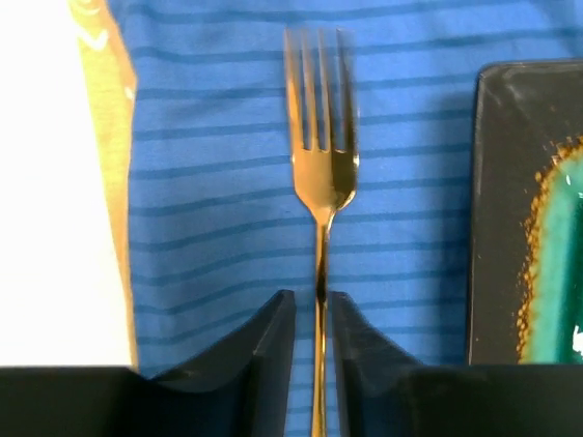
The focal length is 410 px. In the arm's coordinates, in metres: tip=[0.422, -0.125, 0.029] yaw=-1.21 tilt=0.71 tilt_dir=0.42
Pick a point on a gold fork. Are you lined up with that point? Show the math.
Gold fork: at (325, 166)
Spot straight below the gripper: (312, 293)
Gap right in the picture ≈ 0.006 m
Gap up in the picture ≈ 0.048 m
Picture right, in the arm's axes = (cos(yaw), sin(yaw)) = (cos(-1.21), sin(-1.21)) = (0.353, -0.936)
Picture up, in the arm's axes = (-sin(yaw), cos(yaw)) = (0.936, 0.353)
Move = gap right × picture right + gap up × picture up = 0.006 × (0.353, -0.936) + 0.048 × (0.936, 0.353) = (0.047, 0.011) m
Goal = tip + move = (0.422, -0.125) + (0.047, 0.011) = (0.469, -0.114) m
Length of the move = √(0.047² + 0.011²) = 0.048 m
Lined up (within 0.02 m)? 0.048 ≥ 0.02, so no
